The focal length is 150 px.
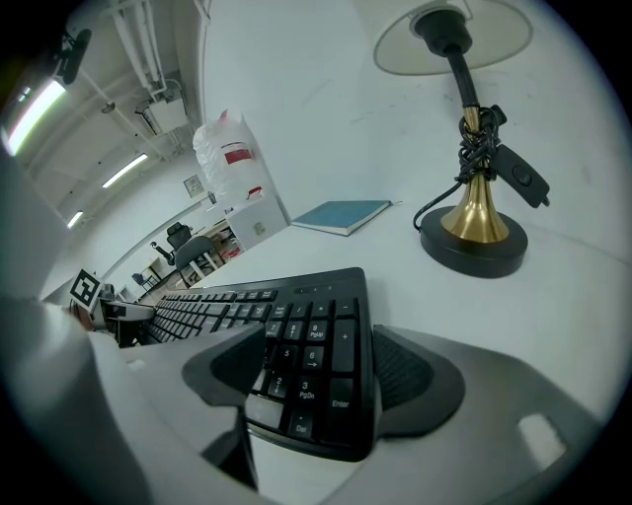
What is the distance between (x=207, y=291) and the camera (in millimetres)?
161

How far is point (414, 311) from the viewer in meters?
0.107

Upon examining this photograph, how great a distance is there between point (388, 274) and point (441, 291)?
56 mm

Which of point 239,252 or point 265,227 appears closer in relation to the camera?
point 265,227

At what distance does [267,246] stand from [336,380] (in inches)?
12.30

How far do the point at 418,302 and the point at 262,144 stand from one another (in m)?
0.813

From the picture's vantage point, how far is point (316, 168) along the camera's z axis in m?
0.424

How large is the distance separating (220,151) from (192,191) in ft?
15.013

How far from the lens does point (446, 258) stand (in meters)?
0.122

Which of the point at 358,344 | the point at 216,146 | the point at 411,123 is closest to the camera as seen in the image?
the point at 358,344

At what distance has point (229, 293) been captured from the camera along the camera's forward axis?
0.476ft

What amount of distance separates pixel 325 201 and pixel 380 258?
357mm

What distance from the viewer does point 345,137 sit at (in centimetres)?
28.9

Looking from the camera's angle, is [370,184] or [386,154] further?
[370,184]

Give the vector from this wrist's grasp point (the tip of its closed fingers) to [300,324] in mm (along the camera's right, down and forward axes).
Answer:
(-5, 3, 0)

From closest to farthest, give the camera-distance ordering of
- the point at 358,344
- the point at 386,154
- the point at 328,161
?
the point at 358,344
the point at 386,154
the point at 328,161

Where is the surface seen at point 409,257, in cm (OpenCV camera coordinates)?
(10.9, 0.9, 15.9)

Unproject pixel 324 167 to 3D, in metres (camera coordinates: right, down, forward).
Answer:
(0.023, -0.239, 0.397)

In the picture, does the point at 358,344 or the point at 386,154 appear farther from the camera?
the point at 386,154

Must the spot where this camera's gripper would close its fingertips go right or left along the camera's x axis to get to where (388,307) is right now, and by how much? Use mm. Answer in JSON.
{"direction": "right", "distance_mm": 71}

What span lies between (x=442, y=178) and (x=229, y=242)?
4.771m

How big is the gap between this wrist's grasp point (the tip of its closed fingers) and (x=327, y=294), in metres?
0.027

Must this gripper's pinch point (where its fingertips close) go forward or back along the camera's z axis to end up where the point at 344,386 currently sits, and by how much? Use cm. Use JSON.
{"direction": "back", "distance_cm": 3.5}

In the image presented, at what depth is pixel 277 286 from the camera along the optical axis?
138mm

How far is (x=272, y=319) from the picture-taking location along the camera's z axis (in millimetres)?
115

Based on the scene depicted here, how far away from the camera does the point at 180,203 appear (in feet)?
11.219

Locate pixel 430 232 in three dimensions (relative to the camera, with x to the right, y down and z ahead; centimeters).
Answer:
(13.2, -2.1, 14.8)
